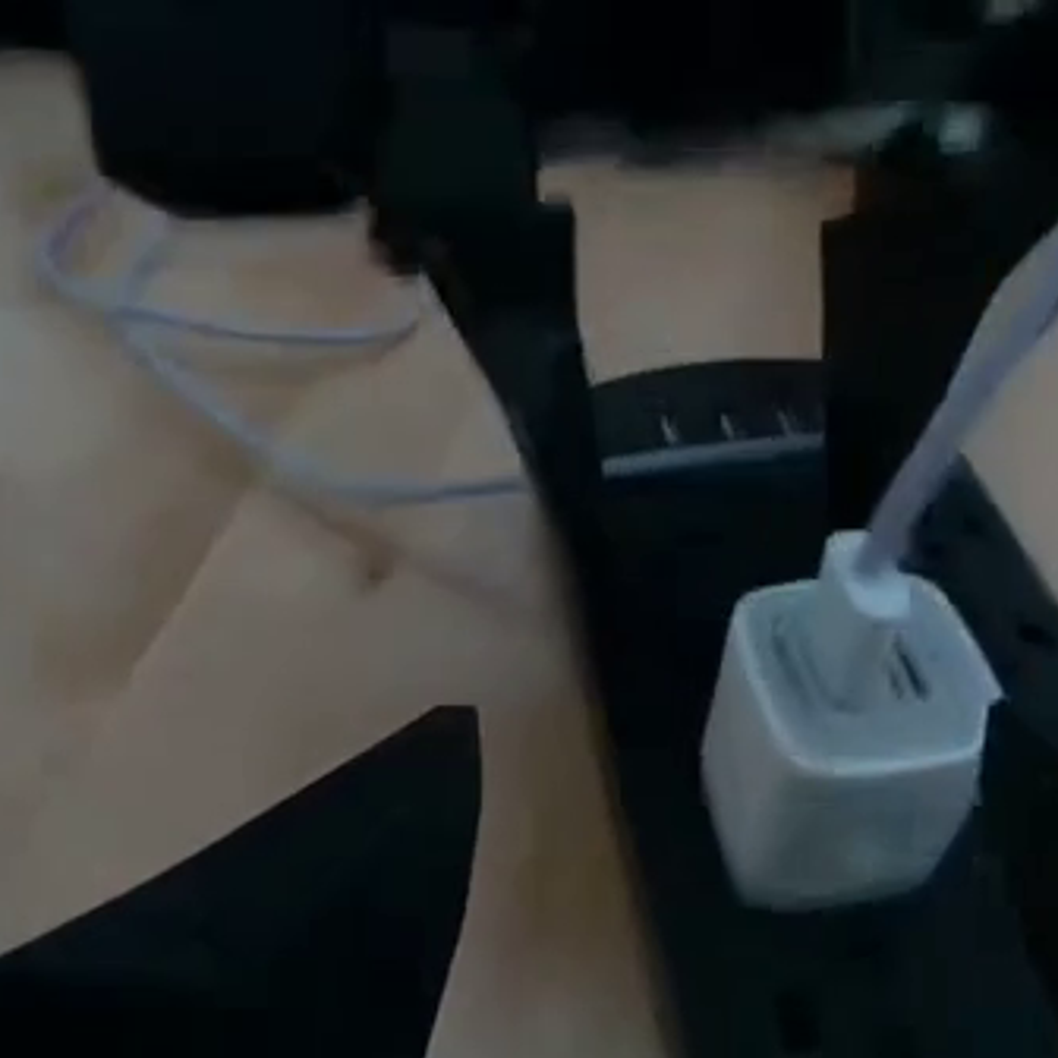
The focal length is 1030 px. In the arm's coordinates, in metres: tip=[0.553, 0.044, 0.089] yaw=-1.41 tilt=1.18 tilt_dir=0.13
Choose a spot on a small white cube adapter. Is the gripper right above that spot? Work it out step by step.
Small white cube adapter: at (854, 697)
Where the gripper would land: (651, 1054)
Offset right in the image ~ 0.024 m
Offset up in the image ~ 0.027 m
Image right, in the arm's axes = (cos(yaw), sin(yaw)) = (cos(-1.41), sin(-1.41)) = (0.160, -0.987)
Image up, in the arm's axes = (-sin(yaw), cos(yaw)) = (0.987, 0.160)
Move = offset right * image right + offset up * image up = 0.024 * (0.160, -0.987) + 0.027 * (0.987, 0.160) = (0.030, -0.019) m
Target = tip + move = (0.553, 0.044) + (0.030, -0.019) = (0.583, 0.025) m
Distance to move = sqrt(0.030**2 + (-0.019)**2) = 0.036 m
Lined up (within 0.02 m)? 0.036 >= 0.02, so no
